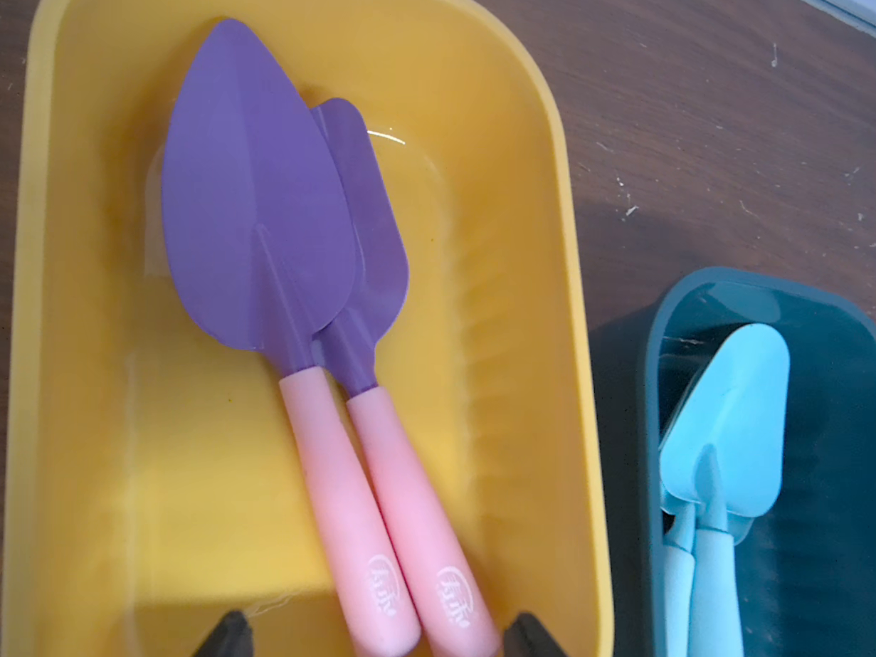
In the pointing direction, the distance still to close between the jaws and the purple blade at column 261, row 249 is 0.10 m.
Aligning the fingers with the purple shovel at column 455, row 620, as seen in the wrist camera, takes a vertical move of 0.06 m down.
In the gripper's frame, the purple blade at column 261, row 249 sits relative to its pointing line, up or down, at 0.03 m up.
